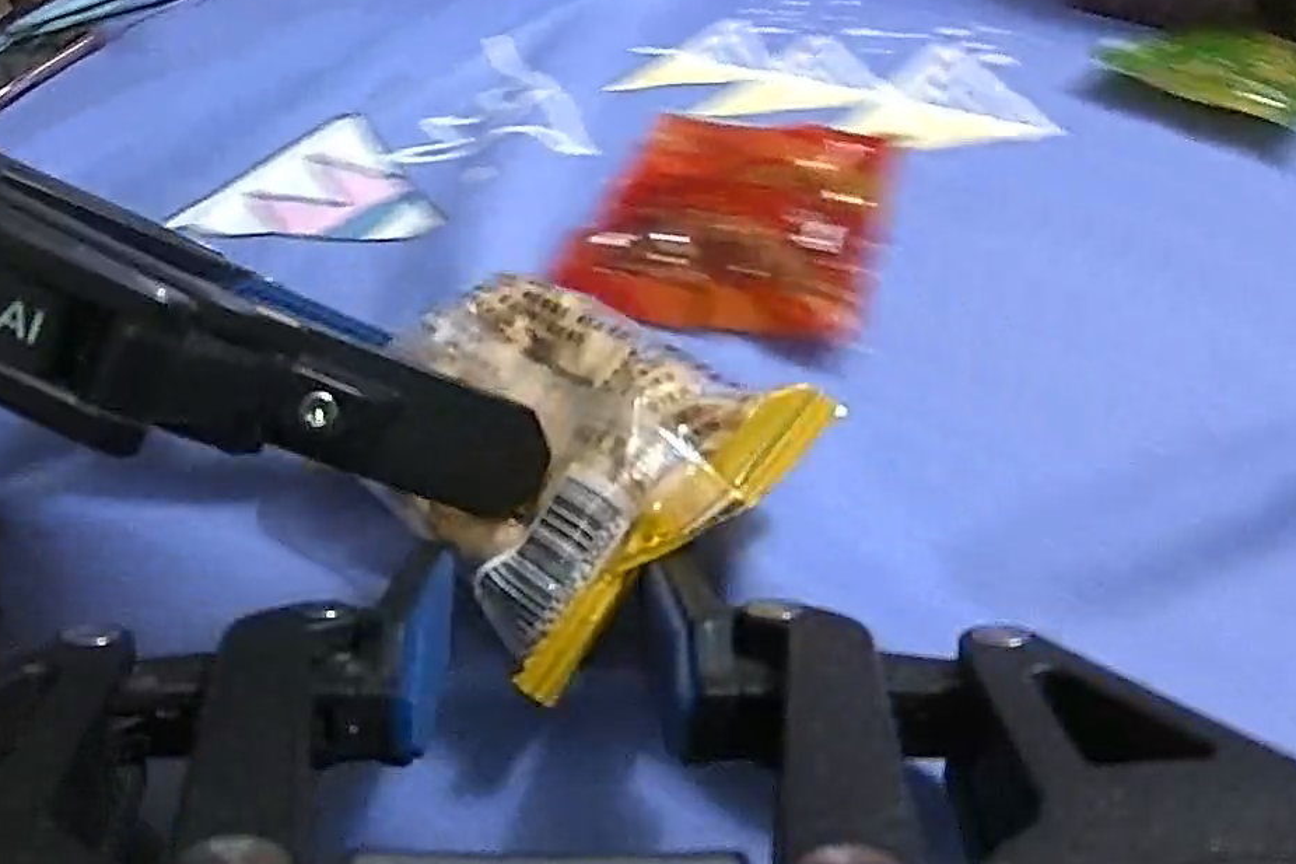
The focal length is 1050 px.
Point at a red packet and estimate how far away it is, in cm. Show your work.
Location: (745, 231)
Edge pixels: (603, 212), (874, 240)
Span in the image = √((874 − 603)² + (240 − 212)²) = 272 px
True span ≈ 6.7 cm
Depth = focal length × true span ÷ span in the image = 1050 × 6.7 ÷ 272 = 25.9 cm
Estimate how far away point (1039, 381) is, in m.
0.19
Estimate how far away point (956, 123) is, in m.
0.28
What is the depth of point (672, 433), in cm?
14.1
